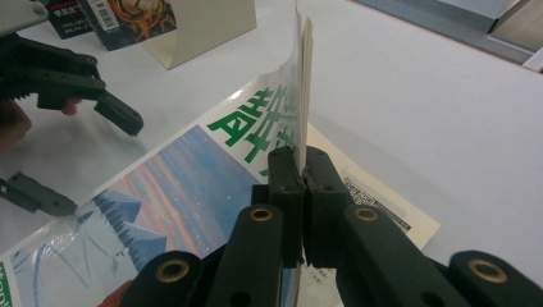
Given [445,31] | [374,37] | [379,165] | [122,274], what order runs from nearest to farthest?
[122,274] → [379,165] → [374,37] → [445,31]

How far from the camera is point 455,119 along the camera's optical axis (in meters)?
0.260

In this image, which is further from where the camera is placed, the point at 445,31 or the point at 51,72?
the point at 445,31

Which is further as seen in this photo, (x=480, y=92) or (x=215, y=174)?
(x=480, y=92)

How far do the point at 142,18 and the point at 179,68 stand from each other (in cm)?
10.8

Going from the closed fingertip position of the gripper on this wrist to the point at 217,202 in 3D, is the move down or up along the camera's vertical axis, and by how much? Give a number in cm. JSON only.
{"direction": "down", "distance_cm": 3.1}

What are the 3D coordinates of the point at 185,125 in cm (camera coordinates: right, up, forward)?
(-8.5, 2.8, 27.7)

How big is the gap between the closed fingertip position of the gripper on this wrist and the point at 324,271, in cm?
10.7

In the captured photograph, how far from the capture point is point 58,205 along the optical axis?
7.61 inches

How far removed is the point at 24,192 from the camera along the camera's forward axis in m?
0.178

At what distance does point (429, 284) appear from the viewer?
5.0 centimetres

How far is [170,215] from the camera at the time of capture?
21.9 cm

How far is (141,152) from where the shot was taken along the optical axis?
26.0cm

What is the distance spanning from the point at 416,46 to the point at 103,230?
0.379m

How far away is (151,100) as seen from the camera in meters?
0.304

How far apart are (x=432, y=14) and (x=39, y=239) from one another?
1909 mm

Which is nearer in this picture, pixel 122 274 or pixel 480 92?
pixel 122 274

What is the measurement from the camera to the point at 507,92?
276mm

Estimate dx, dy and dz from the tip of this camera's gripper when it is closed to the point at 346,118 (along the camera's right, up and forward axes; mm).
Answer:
(65, 43, 158)

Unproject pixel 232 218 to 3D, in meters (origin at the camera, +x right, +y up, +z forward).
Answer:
(-0.029, -0.049, 0.212)

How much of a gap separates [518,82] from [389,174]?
0.188 metres

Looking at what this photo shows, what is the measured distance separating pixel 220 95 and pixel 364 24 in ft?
0.723

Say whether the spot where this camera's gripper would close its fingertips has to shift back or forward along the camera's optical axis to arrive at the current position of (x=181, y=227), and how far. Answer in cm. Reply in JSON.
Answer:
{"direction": "forward", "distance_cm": 10.1}

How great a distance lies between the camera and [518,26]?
142.2 cm

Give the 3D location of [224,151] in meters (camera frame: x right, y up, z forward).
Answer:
(-0.041, 0.002, 0.248)

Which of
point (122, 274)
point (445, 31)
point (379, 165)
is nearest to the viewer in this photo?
point (122, 274)
